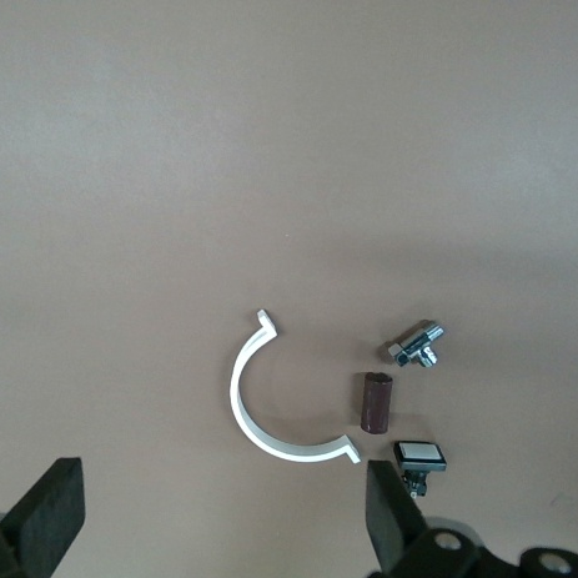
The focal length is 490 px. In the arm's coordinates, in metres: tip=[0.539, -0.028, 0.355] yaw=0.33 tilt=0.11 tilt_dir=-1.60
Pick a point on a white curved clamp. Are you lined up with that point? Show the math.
White curved clamp: at (254, 431)
Spot straight below the gripper: (258, 298)
Error right in the image ≈ -0.008 m
Error up in the image ≈ -0.147 m
Image right, in the arm's axes = (cos(yaw), sin(yaw)) = (cos(0.33), sin(0.33)) = (0.946, 0.324)
Image up, in the arm's axes = (-sin(yaw), cos(yaw)) = (-0.324, 0.946)
Move = error right · image right + error up · image up = -0.008 · (0.946, 0.324) + (-0.147) · (-0.324, 0.946) = (0.040, -0.142) m
New position = tip + move = (0.539, -0.028) + (0.040, -0.142) = (0.579, -0.170) m
Length of the move = √(0.040² + (-0.142)²) = 0.148 m
Lined up (within 0.02 m)? 0.148 ≥ 0.02, so no
